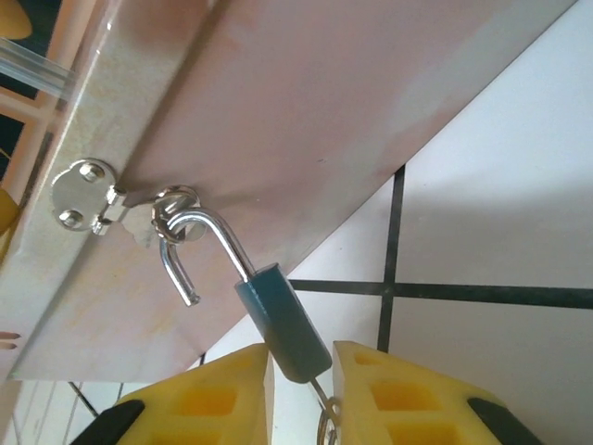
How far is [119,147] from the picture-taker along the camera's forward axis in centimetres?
8.1

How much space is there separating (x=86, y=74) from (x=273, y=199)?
5.6 centimetres

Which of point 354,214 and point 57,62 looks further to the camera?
point 57,62

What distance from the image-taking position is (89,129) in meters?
0.08

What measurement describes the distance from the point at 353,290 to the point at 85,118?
8.6 cm

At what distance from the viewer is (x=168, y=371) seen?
173 mm

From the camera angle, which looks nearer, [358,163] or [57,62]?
[358,163]

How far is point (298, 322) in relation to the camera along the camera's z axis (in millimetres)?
87

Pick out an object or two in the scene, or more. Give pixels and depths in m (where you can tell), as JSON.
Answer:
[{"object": "padlock", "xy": [281, 323], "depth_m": 0.086}, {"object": "thin wire ring", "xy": [324, 410]}]

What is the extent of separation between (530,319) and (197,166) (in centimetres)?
8.4

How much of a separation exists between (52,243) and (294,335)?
0.07 m

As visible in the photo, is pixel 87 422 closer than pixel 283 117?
No

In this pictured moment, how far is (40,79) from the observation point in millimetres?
622

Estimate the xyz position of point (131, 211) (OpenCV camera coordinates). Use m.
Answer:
(-0.042, -0.004, 0.092)

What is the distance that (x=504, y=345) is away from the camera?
3.15 inches

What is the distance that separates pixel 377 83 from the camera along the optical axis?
0.297 feet

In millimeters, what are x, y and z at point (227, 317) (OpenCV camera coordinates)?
(-29, 38, 154)

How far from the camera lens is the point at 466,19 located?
0.08 metres
